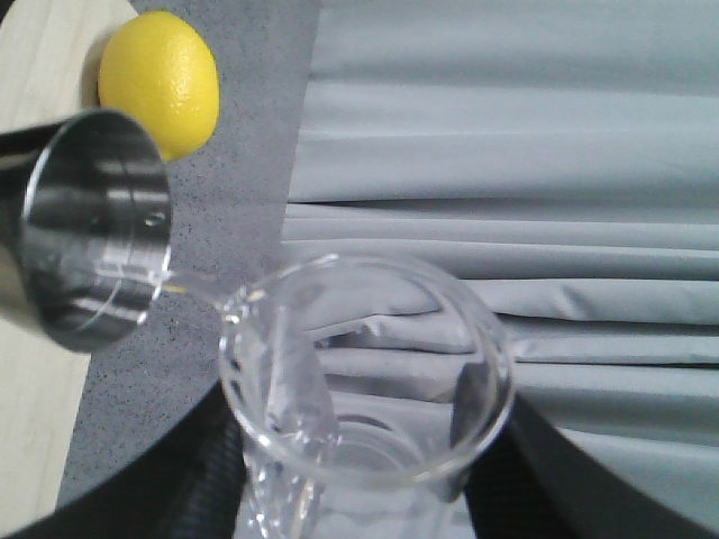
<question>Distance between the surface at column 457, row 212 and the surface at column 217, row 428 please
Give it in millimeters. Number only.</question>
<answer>632</answer>
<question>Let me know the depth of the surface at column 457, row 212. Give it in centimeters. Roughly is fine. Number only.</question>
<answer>70</answer>
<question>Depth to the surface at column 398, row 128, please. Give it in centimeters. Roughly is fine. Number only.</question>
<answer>75</answer>
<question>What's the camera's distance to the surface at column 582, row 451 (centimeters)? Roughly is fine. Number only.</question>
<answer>8</answer>
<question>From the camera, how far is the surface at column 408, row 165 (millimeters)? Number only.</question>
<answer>701</answer>
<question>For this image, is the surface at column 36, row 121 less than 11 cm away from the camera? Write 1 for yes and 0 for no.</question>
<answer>0</answer>
